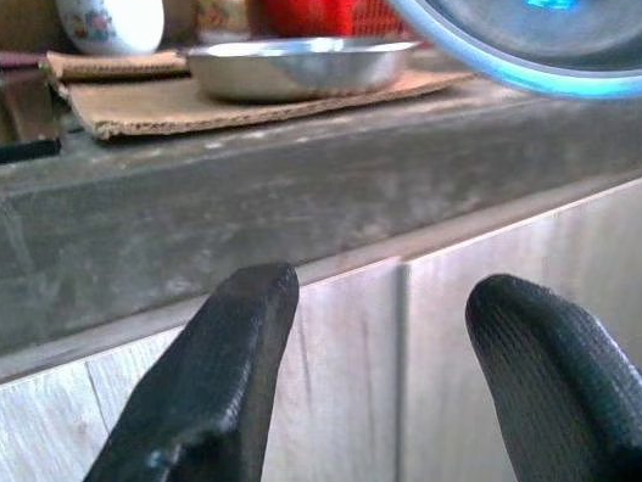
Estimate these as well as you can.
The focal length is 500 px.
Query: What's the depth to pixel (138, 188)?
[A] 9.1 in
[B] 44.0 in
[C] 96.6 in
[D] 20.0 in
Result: A
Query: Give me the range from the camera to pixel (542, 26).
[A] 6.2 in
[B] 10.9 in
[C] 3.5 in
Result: A
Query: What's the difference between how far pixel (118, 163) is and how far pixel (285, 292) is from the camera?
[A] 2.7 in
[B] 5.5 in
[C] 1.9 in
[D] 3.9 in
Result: B
